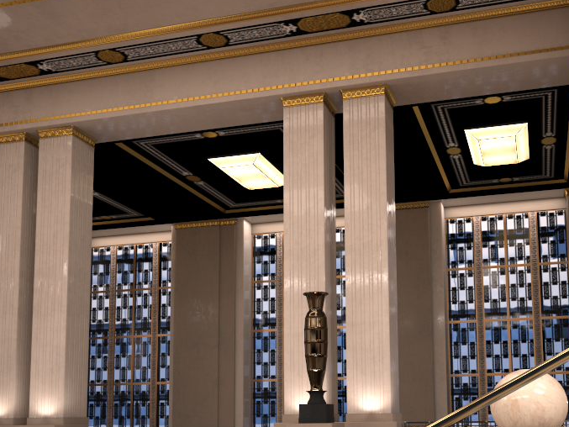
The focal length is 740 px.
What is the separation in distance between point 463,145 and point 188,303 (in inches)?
342

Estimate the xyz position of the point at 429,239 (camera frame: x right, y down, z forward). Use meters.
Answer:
(3.60, 0.62, 18.29)

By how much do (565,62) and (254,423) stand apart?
12.1 m

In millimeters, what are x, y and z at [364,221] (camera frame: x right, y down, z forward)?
(1270, 126, 11845)

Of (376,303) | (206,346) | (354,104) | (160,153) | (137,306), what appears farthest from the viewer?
(137,306)

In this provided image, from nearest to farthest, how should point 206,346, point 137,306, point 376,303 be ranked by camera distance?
point 376,303, point 206,346, point 137,306

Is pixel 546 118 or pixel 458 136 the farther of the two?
pixel 458 136

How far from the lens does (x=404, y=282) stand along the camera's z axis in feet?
59.6

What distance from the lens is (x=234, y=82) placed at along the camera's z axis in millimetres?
13076

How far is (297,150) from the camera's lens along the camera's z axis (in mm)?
12559

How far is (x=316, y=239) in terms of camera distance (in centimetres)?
1204

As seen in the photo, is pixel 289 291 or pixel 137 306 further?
pixel 137 306

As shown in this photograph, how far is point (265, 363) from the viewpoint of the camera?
19.5 m

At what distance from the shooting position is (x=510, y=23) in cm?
1171

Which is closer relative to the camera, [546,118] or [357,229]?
[357,229]

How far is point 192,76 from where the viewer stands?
13390 millimetres

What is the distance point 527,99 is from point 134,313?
500 inches

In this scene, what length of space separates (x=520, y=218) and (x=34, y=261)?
37.2 ft

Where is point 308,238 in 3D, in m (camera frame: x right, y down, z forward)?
(0.40, 0.40, 12.09)

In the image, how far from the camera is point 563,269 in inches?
693

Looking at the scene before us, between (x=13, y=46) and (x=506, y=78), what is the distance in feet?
27.0

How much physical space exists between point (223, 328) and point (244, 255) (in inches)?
79.0

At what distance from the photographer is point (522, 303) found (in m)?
17.7
